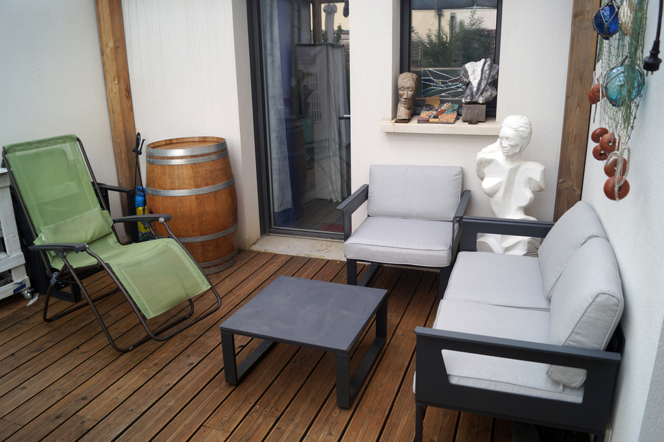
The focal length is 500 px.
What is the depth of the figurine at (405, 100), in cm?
338.8
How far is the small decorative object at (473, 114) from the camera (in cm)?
328.3
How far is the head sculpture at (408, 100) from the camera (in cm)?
338.8
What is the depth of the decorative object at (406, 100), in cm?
338.8
